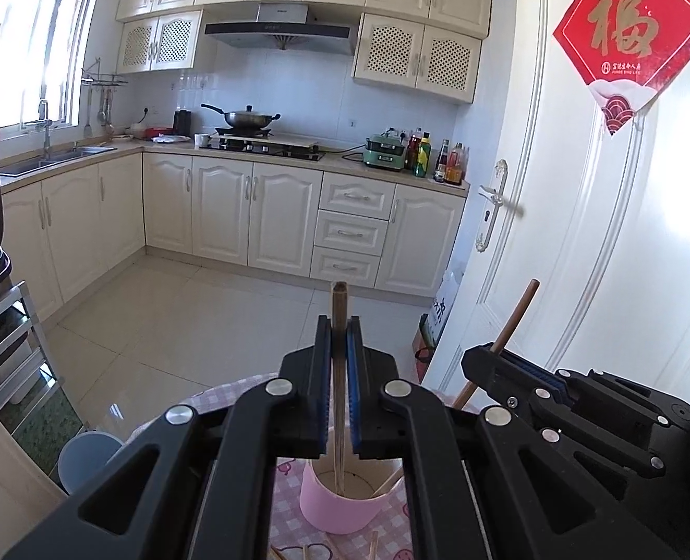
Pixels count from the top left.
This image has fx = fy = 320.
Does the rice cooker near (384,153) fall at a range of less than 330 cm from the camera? Yes.
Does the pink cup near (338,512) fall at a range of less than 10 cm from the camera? No.
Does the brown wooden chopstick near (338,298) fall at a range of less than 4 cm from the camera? No.
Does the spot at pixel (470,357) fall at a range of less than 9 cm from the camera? No.
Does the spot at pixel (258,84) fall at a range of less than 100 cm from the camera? No.
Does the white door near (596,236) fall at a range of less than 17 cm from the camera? No.
